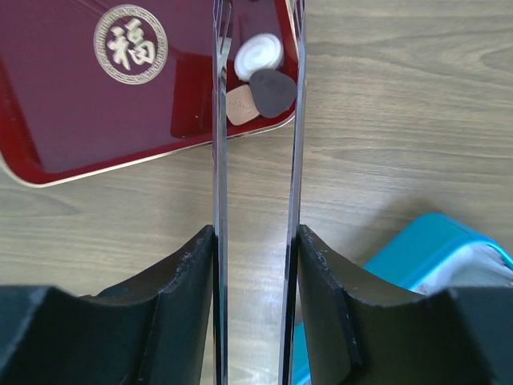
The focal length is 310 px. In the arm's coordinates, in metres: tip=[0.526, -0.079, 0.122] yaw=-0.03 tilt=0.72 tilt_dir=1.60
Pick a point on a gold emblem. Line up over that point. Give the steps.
Gold emblem: at (131, 40)
Where the gripper would land: (264, 195)
Gap right in the image ~ -0.099 m
Gap up in the image ~ 0.118 m
Image right, in the arm's axes = (cos(yaw), sin(yaw)) = (cos(-0.03), sin(-0.03)) = (1.000, -0.030)
Image up, in the arm's axes = (-sin(yaw), cos(yaw)) = (0.030, 1.000)
Move = gap right * image right + gap up * image up = -0.099 * (1.000, -0.030) + 0.118 * (0.030, 1.000) = (-0.095, 0.121) m
Goal = tip + move = (0.526, -0.079) + (-0.095, 0.121) = (0.431, 0.042) m
Distance to move = sqrt((-0.095)**2 + 0.121**2) = 0.154 m
Lined up before the move (within 0.02 m)? 0.154 >= 0.02, so no
